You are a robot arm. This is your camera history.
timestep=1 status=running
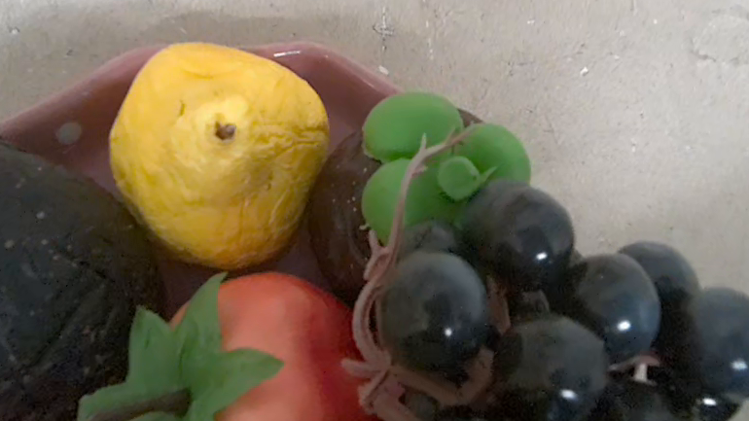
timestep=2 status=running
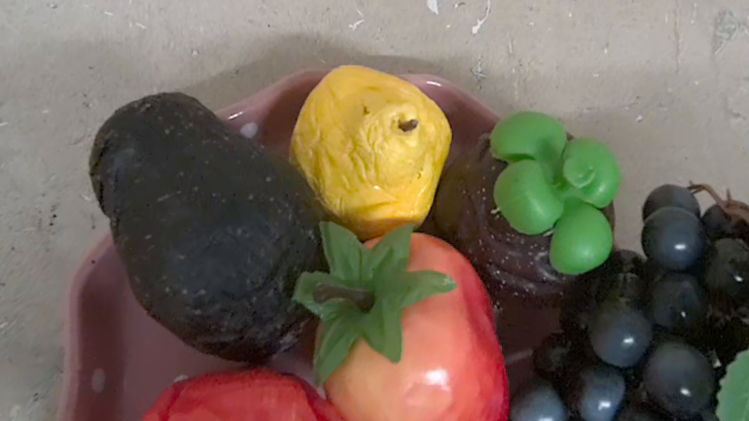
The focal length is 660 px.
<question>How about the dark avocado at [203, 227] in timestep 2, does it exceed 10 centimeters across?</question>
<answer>No</answer>
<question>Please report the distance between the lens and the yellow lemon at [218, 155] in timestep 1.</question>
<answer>14.6 centimeters</answer>
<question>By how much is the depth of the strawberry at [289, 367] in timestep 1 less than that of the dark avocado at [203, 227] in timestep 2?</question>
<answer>4.0 centimeters</answer>
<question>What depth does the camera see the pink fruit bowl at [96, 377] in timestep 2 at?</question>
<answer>19.7 centimeters</answer>
